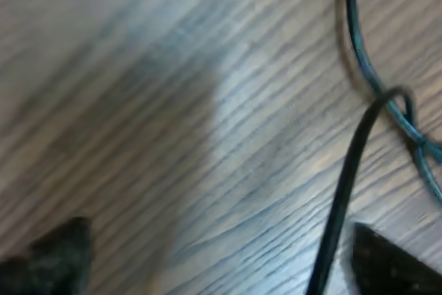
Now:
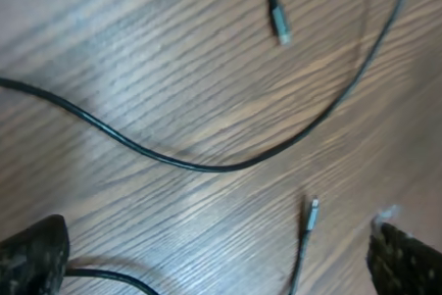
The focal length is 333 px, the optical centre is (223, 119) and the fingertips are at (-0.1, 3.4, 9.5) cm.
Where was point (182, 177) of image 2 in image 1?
[299, 225]
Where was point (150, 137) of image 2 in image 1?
[249, 176]
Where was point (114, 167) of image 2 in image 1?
[207, 222]
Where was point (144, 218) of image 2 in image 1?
[254, 284]
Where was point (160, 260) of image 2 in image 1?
out of view
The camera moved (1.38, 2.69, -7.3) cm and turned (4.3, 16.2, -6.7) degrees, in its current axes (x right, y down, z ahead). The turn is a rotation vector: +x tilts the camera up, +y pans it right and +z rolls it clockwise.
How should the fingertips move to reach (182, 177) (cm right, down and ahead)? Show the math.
Match in image 1: (299, 225)
Lens distortion: small
Corrected for the turn = (299, 225) rotated by (-4.3, -16.2, 6.7) degrees = (190, 254)
Parallax in y = 254 − 177 = 77 px
Pixels from centre = 254 − 119 = 135 px
Depth = (focal length × move down − pixels from centre × move ahead) ÷ parallax = (333 × 2.69 − 135 × (-7.3)) ÷ 77 = (895.77 − (-985.5)) ÷ 77 = 1881.27 ÷ 77 = 24.4 cm
Right of the camera = (x − centre x) × depth ÷ focal length = (182 − 223) × 24.4 ÷ 333 = -3.0 cm
Down from the camera = (y − centre y) × depth ÷ focal length = (177 − 119) × 24.4 ÷ 333 = 4.2 cm
Offset = (right, down, depth) − fingertips = (-3.0, 4.2, 24.4) − (-0.1, 3.4, 9.5) = (-2.9, 0.8, 14.9) cm
Would closing now pinch that exact spot? no
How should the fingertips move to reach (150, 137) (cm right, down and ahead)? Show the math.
Match in image 1: (249, 176)
Lens distortion: small
Corrected for the turn = (249, 176) rotated by (-4.3, -16.2, 6.7) degrees = (145, 201)
Parallax in y = 201 − 137 = 64 px
Pixels from centre = 201 − 119 = 82 px
Depth = (focal length × move down − pixels from centre × move ahead) ÷ parallax = (333 × 2.69 − 82 × (-7.3)) ÷ 64 = (895.77 − (-598.6)) ÷ 64 = 1494.37 ÷ 64 = 23.3 cm
Right of the camera = (x − centre x) × depth ÷ focal length = (150 − 223) × 23.3 ÷ 333 = -5.1 cm
Down from the camera = (y − centre y) × depth ÷ focal length = (137 − 119) × 23.3 ÷ 333 = 1.3 cm
Offset = (right, down, depth) − fingertips = (-5.1, 1.3, 23.3) − (-0.1, 3.4, 9.5) = (-5.0, -2.1, 13.8) cm
Would closing now pinch that exact spot? no
